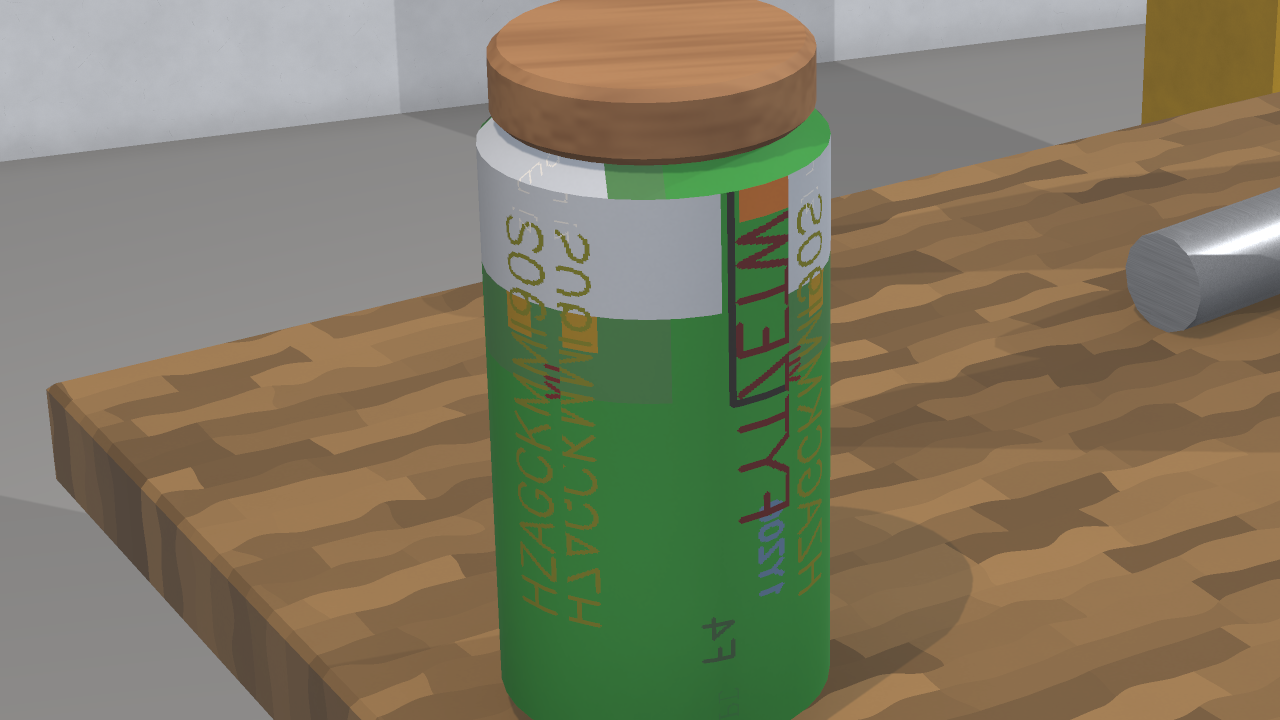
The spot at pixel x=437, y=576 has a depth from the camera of 71 cm.
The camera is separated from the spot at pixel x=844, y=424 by 78 cm.
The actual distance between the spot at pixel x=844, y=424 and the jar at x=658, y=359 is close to 19 cm.
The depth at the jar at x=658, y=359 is 60 cm.
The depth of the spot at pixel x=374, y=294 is 280 cm.
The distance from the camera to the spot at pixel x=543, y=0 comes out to 322 cm.
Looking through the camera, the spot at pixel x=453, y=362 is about 82 cm away.
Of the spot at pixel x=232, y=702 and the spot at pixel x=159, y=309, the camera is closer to the spot at pixel x=232, y=702.
